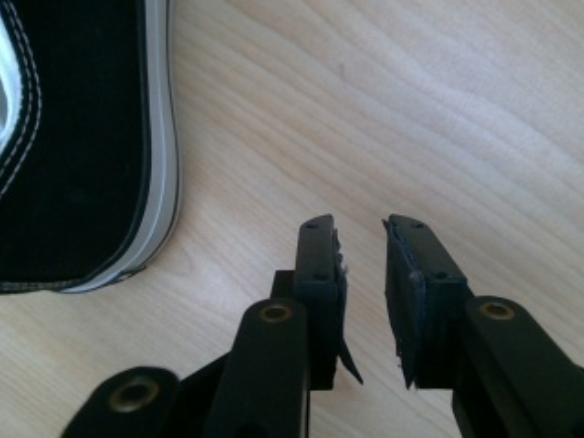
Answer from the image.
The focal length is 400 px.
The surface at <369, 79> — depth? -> That's 16 centimeters.
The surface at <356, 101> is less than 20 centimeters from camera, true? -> yes
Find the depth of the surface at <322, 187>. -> Around 16 centimeters.
